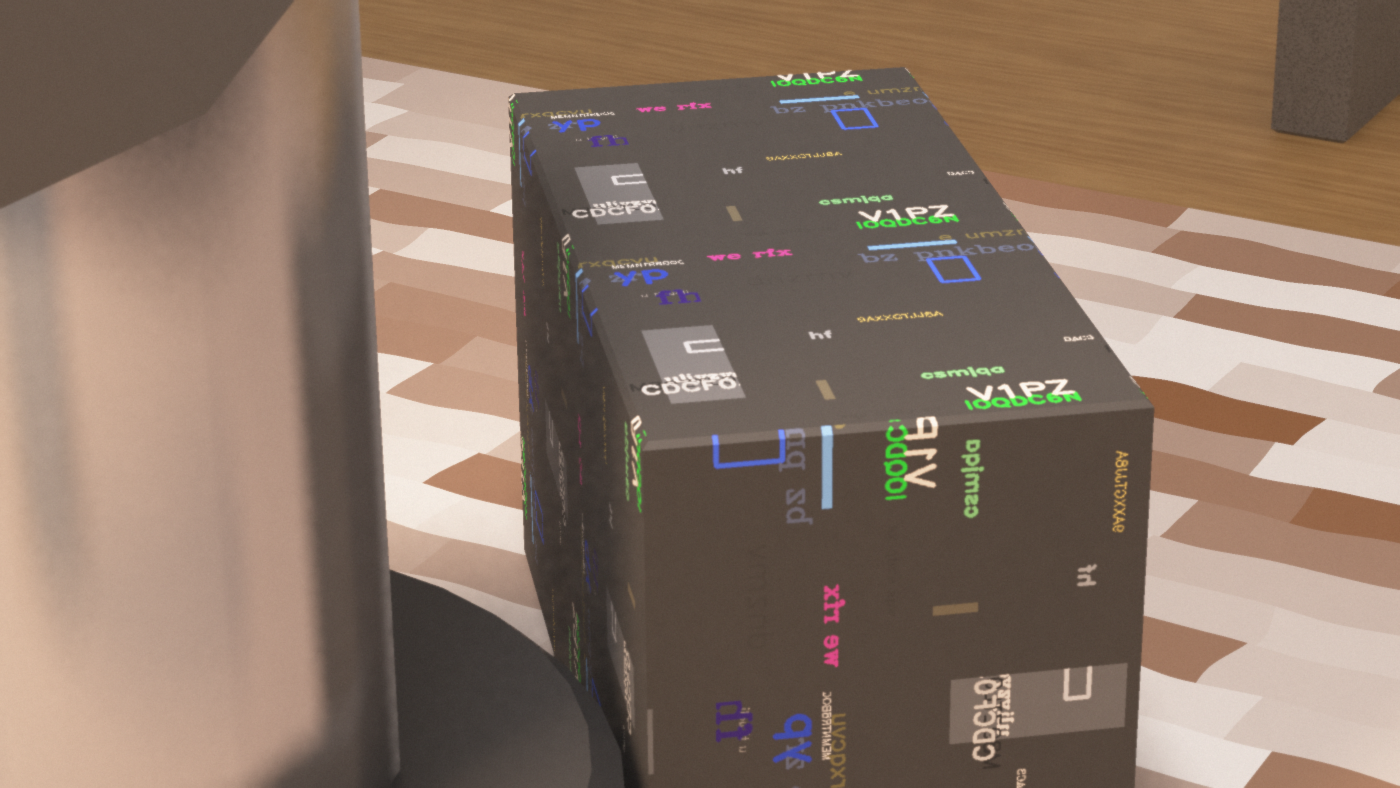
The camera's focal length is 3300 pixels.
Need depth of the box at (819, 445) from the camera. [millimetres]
around 384 millimetres
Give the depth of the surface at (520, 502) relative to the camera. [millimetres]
around 542 millimetres
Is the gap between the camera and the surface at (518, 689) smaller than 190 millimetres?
nope
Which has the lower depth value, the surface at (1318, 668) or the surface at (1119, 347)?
the surface at (1318, 668)
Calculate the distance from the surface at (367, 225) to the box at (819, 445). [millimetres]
around 59 millimetres
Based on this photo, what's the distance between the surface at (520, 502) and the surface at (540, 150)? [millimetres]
around 89 millimetres
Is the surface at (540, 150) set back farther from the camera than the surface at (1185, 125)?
nope
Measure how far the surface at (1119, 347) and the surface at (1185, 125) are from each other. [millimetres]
around 2069 millimetres
